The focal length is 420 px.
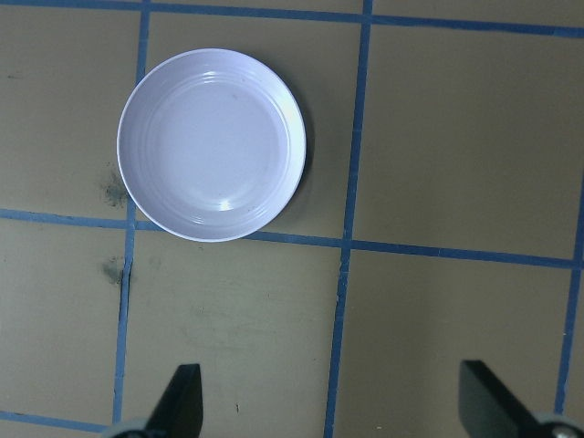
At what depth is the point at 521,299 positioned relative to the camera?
441 millimetres

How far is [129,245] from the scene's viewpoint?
0.470m

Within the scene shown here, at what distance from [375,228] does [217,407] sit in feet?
0.868

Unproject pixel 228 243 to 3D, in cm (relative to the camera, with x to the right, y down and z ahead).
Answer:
(-7.5, 2.9, 46.2)

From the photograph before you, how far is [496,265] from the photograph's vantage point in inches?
17.41

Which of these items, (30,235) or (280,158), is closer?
(280,158)

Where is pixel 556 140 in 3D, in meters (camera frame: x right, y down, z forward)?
(0.267, -0.078, 0.433)

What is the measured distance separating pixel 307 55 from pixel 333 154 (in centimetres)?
10.9

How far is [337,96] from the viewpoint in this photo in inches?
17.62

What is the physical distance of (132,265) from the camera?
471 mm

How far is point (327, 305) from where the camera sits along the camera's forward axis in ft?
1.498

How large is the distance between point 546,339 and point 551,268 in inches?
2.97

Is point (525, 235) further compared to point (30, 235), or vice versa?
point (30, 235)

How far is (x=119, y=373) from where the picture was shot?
1.564 ft

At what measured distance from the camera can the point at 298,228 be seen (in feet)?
1.495

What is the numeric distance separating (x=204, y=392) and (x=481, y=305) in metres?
0.316

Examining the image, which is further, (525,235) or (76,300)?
(76,300)

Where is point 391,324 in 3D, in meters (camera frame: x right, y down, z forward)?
(0.101, 0.116, 0.452)

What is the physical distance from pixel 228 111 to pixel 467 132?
0.253 m

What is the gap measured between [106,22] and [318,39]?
23.4 cm

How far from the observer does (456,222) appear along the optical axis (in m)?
0.443
